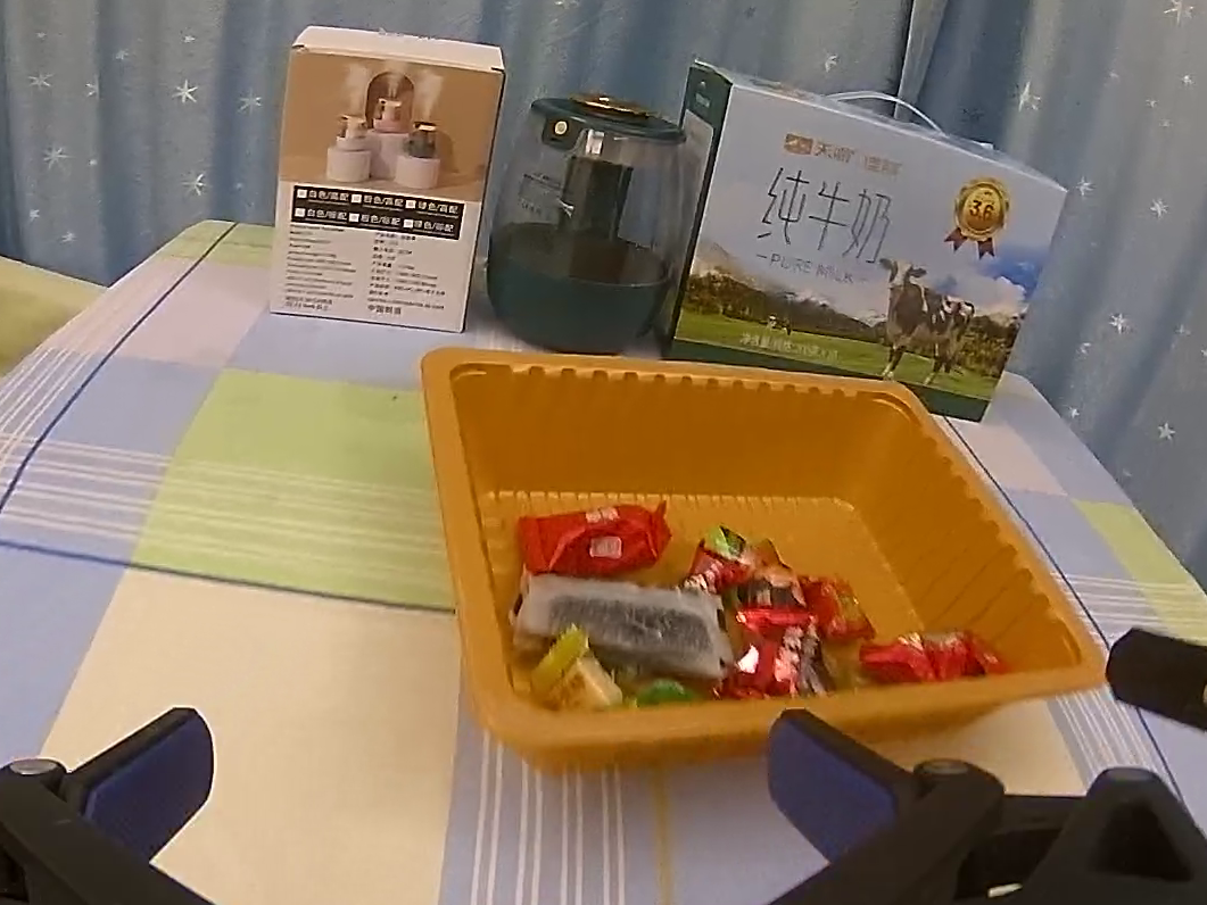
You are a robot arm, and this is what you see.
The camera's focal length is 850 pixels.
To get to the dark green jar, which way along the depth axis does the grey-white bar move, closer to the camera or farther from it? farther
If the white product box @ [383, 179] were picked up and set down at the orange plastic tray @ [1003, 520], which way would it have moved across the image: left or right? right
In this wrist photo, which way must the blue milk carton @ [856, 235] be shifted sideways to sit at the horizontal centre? left
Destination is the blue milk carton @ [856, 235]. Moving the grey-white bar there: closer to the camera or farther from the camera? farther
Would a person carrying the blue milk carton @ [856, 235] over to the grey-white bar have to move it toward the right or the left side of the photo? left
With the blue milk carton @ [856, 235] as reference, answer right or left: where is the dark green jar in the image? left
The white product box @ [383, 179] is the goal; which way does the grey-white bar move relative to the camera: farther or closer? farther
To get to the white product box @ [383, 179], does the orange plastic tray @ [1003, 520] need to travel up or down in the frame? up
